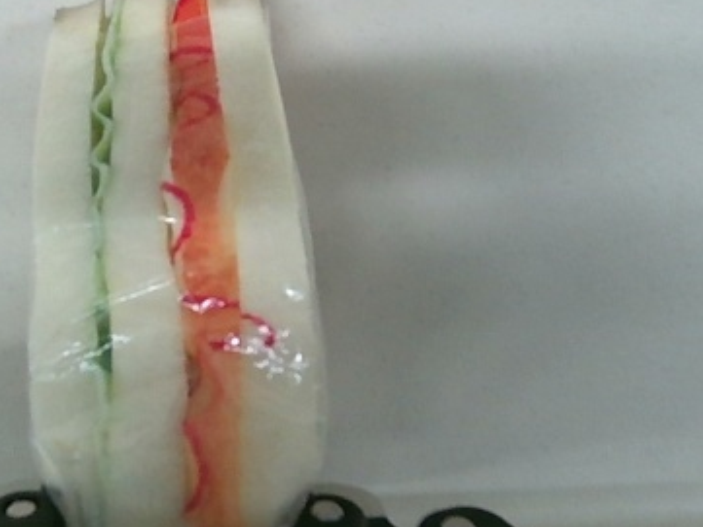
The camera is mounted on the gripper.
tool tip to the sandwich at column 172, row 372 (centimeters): 5.8
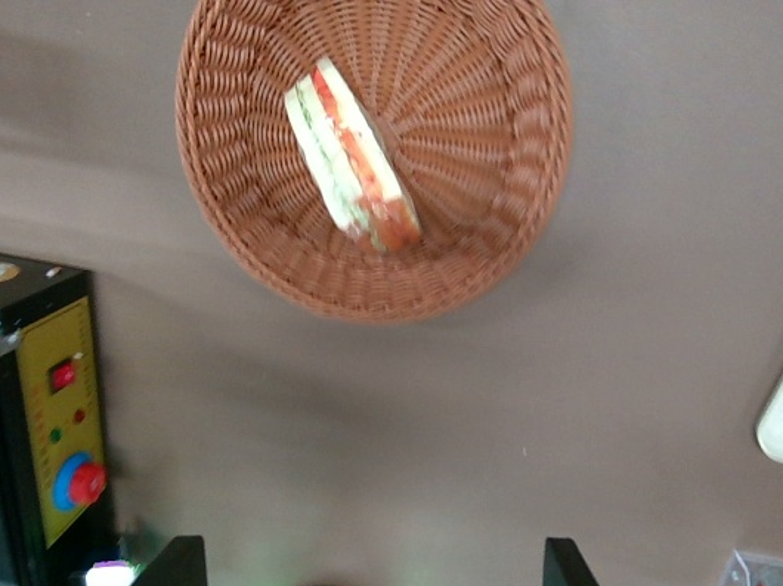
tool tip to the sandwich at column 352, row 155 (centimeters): 29.7
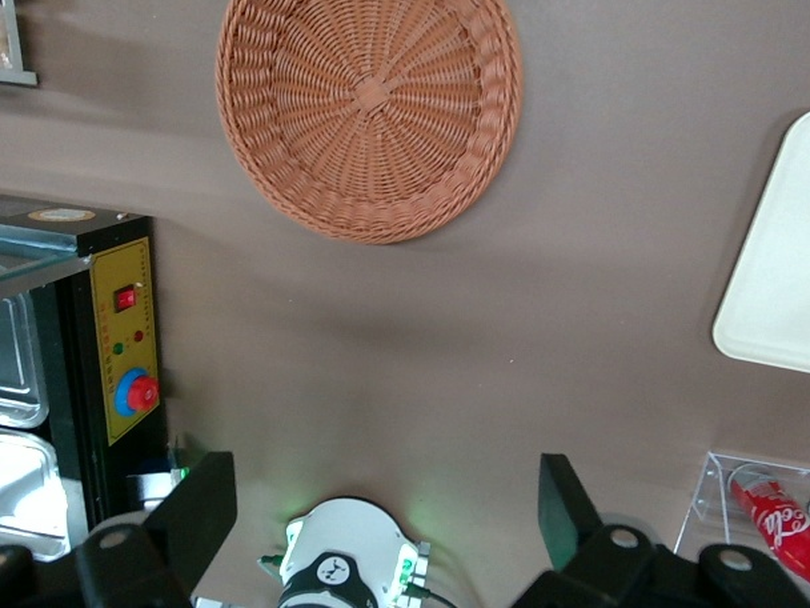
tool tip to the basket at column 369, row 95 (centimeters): 44.5
